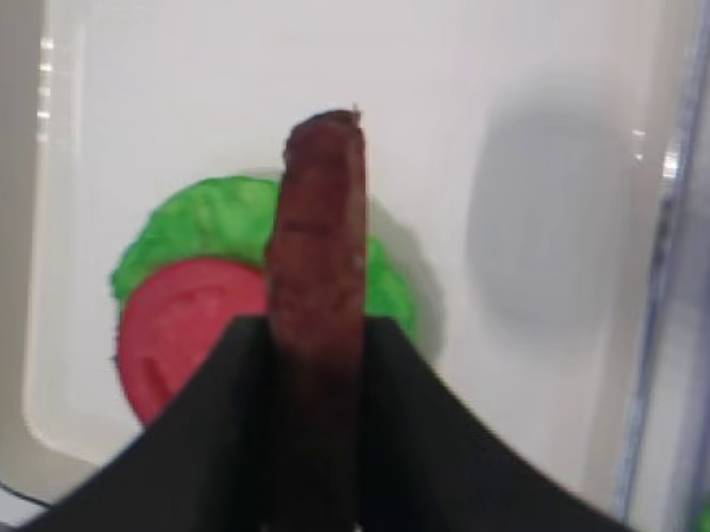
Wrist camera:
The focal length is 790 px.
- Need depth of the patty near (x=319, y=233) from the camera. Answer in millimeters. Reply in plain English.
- The patty near (x=319, y=233) has a depth from the camera of 109 mm.
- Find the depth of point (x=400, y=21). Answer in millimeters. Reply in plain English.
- Measured from the camera, point (x=400, y=21) is 278 mm away.
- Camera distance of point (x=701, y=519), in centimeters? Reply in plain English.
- In camera coordinates, point (x=701, y=519) has a depth of 27.6 cm.
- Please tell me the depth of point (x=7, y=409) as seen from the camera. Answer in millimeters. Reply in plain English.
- Point (x=7, y=409) sits 357 mm from the camera.
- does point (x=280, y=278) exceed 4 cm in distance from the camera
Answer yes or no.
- yes
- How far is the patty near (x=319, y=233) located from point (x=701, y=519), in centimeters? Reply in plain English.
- In the real scene, the patty near (x=319, y=233) and point (x=701, y=519) are separated by 22.3 cm, point to point.
